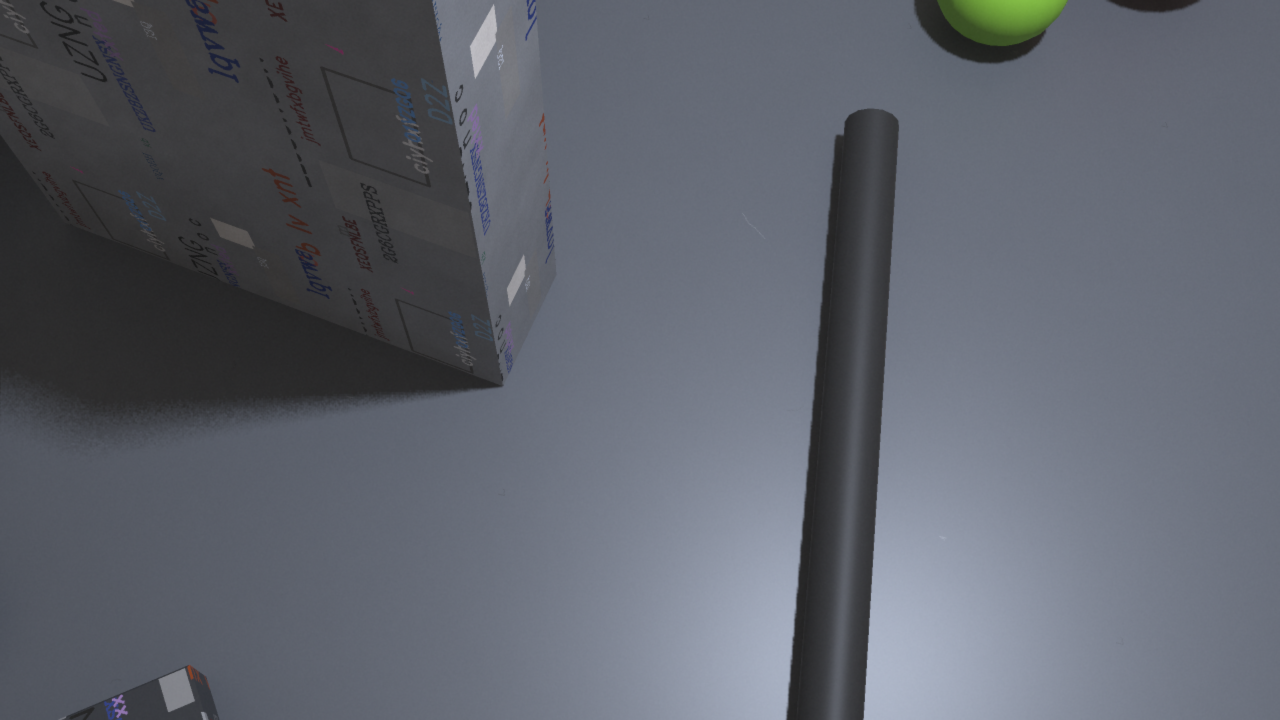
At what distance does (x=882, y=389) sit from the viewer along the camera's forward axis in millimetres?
539

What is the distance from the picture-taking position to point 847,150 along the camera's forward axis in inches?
23.12

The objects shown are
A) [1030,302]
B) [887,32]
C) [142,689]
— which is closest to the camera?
[142,689]

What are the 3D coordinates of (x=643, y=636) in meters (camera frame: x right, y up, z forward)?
(0.001, -0.109, 0.512)

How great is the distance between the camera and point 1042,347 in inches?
22.40

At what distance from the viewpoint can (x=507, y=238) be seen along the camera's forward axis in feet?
1.57

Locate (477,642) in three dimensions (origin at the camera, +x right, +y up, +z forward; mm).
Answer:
(-64, -110, 509)

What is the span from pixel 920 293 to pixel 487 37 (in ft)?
0.88

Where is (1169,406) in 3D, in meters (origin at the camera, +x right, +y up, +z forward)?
(0.227, -0.020, 0.558)

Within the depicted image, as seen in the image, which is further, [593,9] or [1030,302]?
[593,9]

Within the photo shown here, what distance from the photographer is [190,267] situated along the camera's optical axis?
1.880 ft

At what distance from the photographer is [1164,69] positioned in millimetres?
634

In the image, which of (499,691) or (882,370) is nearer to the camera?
(499,691)

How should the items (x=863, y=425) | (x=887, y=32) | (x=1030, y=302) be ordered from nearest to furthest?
(x=863, y=425) → (x=1030, y=302) → (x=887, y=32)

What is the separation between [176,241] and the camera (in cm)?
55.2

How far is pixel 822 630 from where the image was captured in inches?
19.31

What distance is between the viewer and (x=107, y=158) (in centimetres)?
50.2

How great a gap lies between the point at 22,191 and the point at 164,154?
0.15 m

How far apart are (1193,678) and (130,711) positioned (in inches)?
15.85

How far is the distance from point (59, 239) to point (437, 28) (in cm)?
31.6

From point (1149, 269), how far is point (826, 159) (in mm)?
153

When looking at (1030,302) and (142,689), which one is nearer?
(142,689)

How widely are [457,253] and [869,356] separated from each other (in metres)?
0.18
